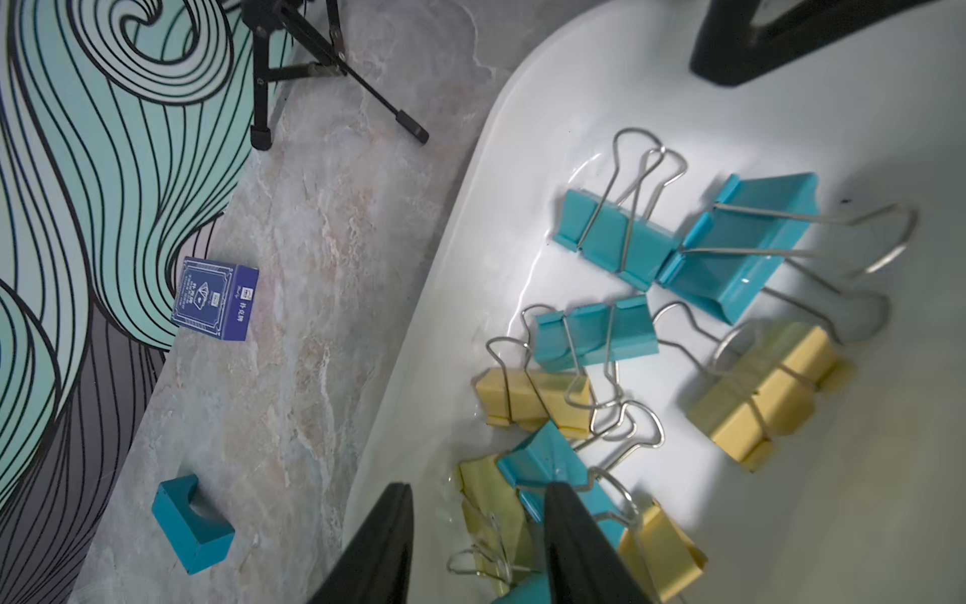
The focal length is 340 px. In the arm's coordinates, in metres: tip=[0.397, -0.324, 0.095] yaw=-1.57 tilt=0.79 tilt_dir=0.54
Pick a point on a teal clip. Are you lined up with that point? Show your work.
Teal clip: at (543, 461)
Going straight down, the gripper lands at: (542, 453)
Offset right in the image: about 0.000 m
Offset up in the image: about -0.003 m
Image right, in the arm's axes = (cos(yaw), sin(yaw)) = (cos(-1.57), sin(-1.57)) = (0.001, -1.000)
Image up, in the arm's axes = (-sin(yaw), cos(yaw)) = (1.000, 0.001)
Move = offset right * image right + offset up * image up = 0.000 * (0.001, -1.000) + (-0.003) * (1.000, 0.001) = (-0.003, 0.000) m
Target = tip + move = (0.397, -0.324) + (-0.003, 0.000) = (0.394, -0.324) m
Distance to move = sqrt((-0.003)^2 + 0.000^2) = 0.003 m
Lined up (within 0.02 m)? 0.003 < 0.02, so yes
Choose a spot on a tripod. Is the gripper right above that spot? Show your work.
Tripod: at (293, 68)
Going straight down, the gripper lands at: (542, 453)
Offset right in the image: about -0.182 m
Offset up in the image: about 0.250 m
Image right, in the arm's axes = (cos(yaw), sin(yaw)) = (cos(-1.57), sin(-1.57)) = (0.001, -1.000)
Image up, in the arm's axes = (-sin(yaw), cos(yaw)) = (1.000, 0.001)
Move = offset right * image right + offset up * image up = -0.182 * (0.001, -1.000) + 0.250 * (1.000, 0.001) = (0.250, 0.182) m
Target = tip + move = (0.397, -0.324) + (0.250, 0.182) = (0.647, -0.142) m
Distance to move = sqrt(0.250^2 + 0.182^2) = 0.309 m
Lined up (within 0.02 m)? 0.309 >= 0.02, so no
